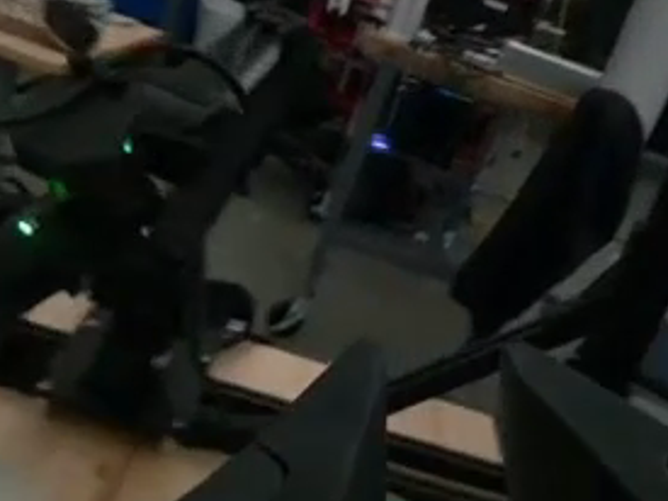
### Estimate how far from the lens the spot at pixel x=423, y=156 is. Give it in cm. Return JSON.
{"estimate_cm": 339.0}

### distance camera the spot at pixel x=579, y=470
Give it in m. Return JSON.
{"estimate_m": 0.075}

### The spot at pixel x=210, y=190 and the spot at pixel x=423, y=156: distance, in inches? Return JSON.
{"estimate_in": 112.3}

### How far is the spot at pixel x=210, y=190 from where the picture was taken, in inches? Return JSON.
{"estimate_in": 23.7}

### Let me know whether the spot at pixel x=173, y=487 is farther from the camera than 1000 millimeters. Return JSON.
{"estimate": false}

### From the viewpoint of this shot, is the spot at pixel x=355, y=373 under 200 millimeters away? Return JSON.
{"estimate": true}

